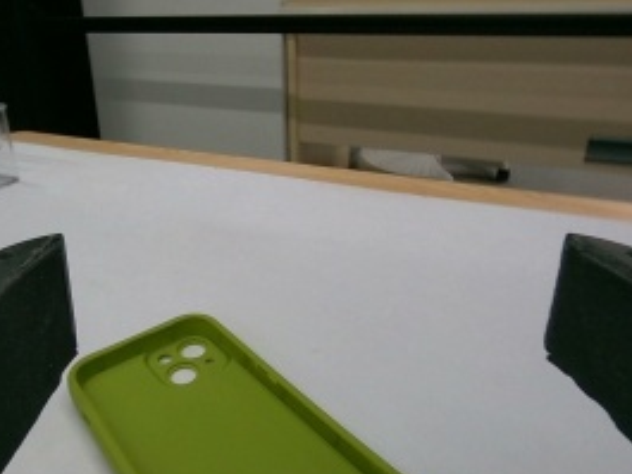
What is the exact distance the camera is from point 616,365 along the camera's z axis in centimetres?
8.3

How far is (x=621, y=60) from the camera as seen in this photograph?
4.147ft

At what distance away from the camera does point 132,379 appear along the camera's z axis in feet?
0.758

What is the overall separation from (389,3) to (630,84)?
602 mm

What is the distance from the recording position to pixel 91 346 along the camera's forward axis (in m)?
0.258

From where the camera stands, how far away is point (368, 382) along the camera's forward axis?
0.793 ft

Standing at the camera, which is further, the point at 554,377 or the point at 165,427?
the point at 554,377

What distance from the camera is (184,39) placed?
1.584 m

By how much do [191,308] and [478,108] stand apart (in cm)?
129.1

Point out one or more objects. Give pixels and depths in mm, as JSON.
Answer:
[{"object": "green phone case", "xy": [234, 434], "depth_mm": 206}]

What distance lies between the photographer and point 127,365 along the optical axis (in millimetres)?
238

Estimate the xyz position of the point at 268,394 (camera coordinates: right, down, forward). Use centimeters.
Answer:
(-2.1, 6.8, 22.6)

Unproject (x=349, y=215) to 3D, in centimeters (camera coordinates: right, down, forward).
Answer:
(2.5, -1.7, 40.6)

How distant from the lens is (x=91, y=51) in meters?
1.728

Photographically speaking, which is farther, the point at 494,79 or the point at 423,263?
the point at 494,79

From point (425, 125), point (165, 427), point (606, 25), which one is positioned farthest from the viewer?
point (425, 125)

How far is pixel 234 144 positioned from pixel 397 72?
56.0 centimetres

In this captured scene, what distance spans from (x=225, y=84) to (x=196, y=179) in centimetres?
121.4
